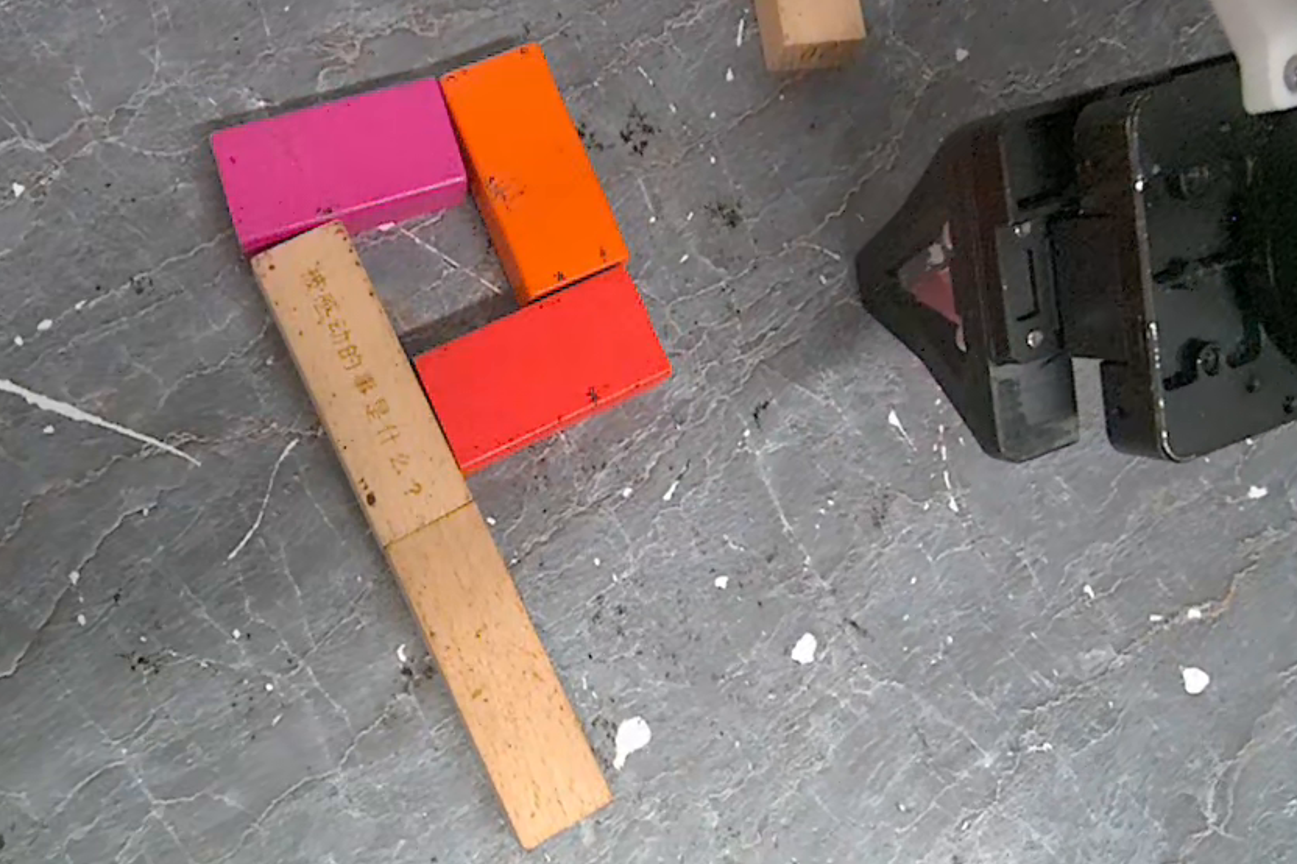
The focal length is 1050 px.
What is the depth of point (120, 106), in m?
0.28
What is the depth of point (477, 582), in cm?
25.4
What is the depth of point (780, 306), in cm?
29.0
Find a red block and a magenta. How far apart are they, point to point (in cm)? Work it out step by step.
Red block: pixel (541, 364), depth ≈ 26.3 cm
Magenta: pixel (335, 158), depth ≈ 26.4 cm
Gap in the image plane ≈ 7.1 cm
Depth gap = 26.4 - 26.3 = 0.1 cm
Total distance = √(gap in the image plane² + depth gap²) = √(7.1² + 0.1²) = 7.1 cm
